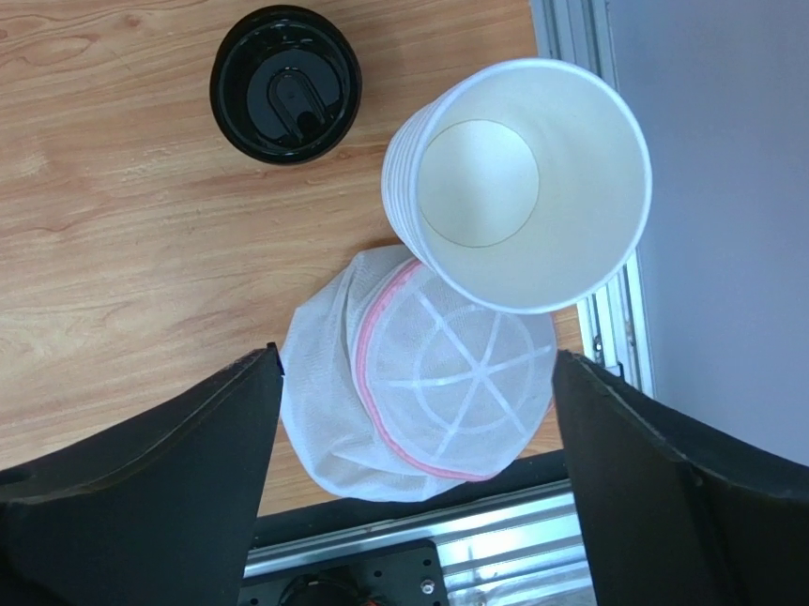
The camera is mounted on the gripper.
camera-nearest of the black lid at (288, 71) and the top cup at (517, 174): The top cup.
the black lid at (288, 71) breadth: 3.5 inches.
